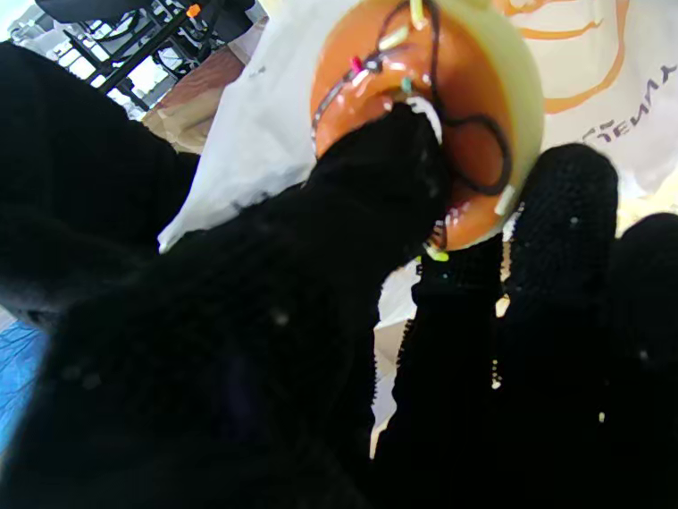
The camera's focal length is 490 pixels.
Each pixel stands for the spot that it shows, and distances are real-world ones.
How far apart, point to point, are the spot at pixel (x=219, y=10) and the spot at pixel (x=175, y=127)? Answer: 26.8 cm.
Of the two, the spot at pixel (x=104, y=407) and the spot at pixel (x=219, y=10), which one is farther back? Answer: The spot at pixel (x=219, y=10).
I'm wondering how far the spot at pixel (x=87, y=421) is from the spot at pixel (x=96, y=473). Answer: 0.6 cm.
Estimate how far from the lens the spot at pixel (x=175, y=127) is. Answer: 102.1 cm.
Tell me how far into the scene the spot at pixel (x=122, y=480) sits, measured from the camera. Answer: 5.4 cm.
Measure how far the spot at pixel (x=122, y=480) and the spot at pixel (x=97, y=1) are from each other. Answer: 257.4 cm.
